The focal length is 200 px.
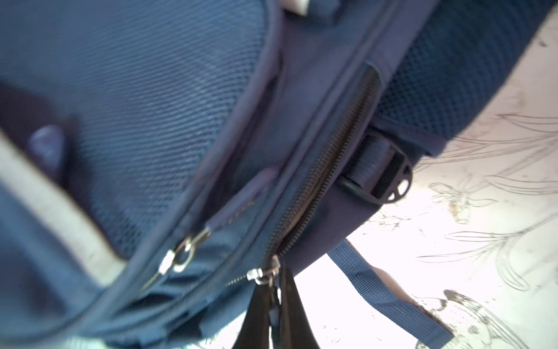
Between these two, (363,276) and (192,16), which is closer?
(192,16)

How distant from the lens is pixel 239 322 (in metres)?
0.228

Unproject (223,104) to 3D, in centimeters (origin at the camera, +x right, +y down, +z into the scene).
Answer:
(-1.6, -1.9, 6.2)

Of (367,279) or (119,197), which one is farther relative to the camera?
(367,279)

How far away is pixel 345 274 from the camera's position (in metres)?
0.192

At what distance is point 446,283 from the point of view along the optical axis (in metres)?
0.171

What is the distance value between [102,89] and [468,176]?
0.785 ft

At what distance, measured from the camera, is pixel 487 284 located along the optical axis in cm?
16.4

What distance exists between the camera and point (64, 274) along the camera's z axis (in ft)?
0.205

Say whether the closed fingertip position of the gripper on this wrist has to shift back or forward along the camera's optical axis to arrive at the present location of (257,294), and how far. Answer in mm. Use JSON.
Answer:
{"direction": "back", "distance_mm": 20}

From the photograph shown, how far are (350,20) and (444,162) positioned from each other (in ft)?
0.496

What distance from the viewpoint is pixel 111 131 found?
0.237 ft

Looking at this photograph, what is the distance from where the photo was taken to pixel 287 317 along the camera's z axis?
66mm

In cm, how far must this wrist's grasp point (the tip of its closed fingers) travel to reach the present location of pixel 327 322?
15.8

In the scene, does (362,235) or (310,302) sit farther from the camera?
(310,302)

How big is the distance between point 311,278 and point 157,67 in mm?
207

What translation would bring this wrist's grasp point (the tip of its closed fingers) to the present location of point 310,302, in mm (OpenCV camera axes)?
(40, 80, 112)

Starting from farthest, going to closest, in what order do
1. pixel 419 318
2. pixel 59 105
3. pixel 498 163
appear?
pixel 419 318 → pixel 498 163 → pixel 59 105

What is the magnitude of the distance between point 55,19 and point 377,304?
291mm

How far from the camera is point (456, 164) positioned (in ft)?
0.517

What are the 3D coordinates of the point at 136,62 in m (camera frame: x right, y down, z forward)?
(-0.051, -0.037, 0.074)

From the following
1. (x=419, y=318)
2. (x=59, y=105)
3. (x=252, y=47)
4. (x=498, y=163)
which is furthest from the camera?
(x=419, y=318)

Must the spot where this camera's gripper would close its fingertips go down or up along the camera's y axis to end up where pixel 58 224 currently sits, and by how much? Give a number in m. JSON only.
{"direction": "up", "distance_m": 0.034}

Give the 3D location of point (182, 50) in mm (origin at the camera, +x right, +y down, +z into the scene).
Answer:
(-31, -39, 68)

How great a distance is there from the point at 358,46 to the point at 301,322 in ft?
0.291

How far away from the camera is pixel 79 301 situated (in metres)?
0.064

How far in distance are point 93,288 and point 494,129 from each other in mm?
248
